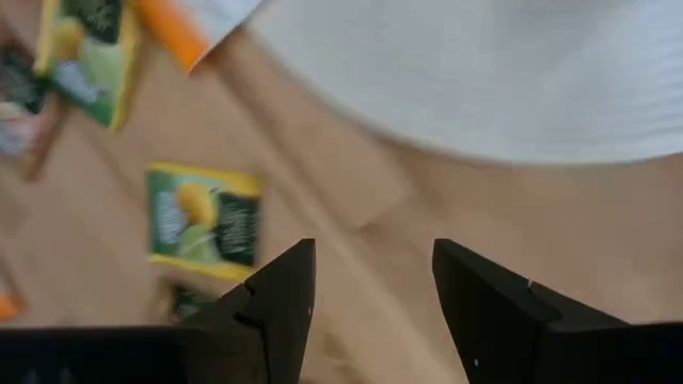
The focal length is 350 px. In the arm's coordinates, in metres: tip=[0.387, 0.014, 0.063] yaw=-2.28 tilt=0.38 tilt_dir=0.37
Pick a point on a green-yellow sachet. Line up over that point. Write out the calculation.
Green-yellow sachet: pixel (204, 220)
Where the gripper would land: (417, 207)
Error right in the image ≈ -0.125 m
Error up in the image ≈ -0.016 m
Image right, in the arm's axes = (cos(yaw), sin(yaw)) = (cos(-2.28), sin(-2.28)) = (-0.651, -0.759)
Image up, in the arm's axes = (-sin(yaw), cos(yaw)) = (0.759, -0.651)
Move = error right × image right + error up × image up = -0.125 × (-0.651, -0.759) + (-0.016) × (0.759, -0.651) = (0.069, 0.105) m
Goal = tip + move = (0.387, 0.014) + (0.069, 0.105) = (0.456, 0.119) m
Distance to move = √(0.069² + 0.105²) = 0.126 m
Lined up before moving (within 0.02 m)? 0.126 ≥ 0.02, so no
